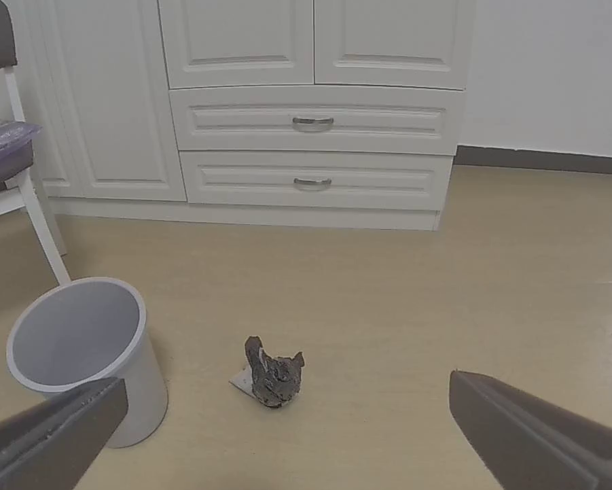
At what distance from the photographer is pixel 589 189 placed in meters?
1.34

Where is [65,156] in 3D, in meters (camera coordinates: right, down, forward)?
(-0.809, -0.282, 1.003)

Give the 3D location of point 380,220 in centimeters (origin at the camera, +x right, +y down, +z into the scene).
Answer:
(23.3, -7.4, 108.2)

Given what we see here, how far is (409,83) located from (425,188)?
0.31 metres

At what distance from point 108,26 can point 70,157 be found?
0.47 m

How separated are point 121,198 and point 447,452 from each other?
1157 mm

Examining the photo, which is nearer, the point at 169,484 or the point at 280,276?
the point at 169,484

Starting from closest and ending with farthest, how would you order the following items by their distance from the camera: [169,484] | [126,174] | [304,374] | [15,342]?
[15,342] < [169,484] < [304,374] < [126,174]

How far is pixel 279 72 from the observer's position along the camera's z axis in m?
0.82

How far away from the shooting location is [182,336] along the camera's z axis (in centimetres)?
76.0

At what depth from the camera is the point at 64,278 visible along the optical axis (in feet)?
2.20

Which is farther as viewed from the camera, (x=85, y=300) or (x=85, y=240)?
(x=85, y=240)

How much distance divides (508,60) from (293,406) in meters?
1.48

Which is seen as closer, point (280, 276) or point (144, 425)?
point (144, 425)

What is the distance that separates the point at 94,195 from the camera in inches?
42.92

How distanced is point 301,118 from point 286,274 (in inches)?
16.31

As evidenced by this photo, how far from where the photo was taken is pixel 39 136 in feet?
3.15

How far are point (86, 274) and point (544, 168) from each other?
1.92 meters

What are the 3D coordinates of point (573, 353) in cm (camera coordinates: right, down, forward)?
(61.7, 26.1, 69.6)

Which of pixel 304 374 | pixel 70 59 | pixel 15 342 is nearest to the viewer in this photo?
pixel 15 342

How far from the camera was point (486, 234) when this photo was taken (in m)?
1.08

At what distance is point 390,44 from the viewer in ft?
2.52

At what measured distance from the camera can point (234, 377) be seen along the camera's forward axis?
0.66 meters
